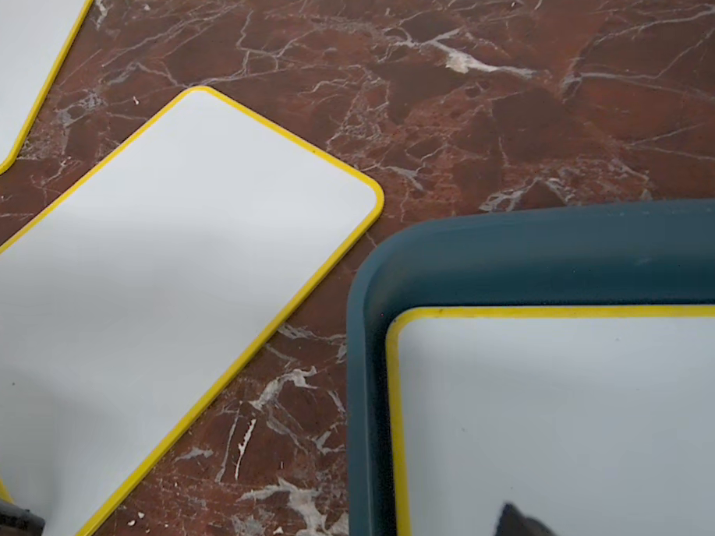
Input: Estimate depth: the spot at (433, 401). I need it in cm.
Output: 28.2 cm.
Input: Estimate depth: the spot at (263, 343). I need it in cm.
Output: 32.4 cm.
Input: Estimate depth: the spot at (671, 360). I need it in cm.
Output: 29.8 cm.
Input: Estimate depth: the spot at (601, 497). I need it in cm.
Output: 26.5 cm.
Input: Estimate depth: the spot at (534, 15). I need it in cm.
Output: 47.3 cm.
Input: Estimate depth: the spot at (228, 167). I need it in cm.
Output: 39.6 cm.
